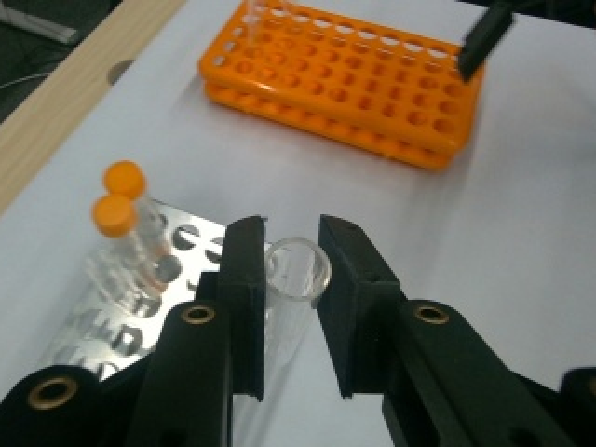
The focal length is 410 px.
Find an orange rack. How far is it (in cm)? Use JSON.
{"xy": [352, 79], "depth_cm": 36.1}
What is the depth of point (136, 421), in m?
0.049
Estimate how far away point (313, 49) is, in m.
0.380
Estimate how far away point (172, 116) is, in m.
0.402
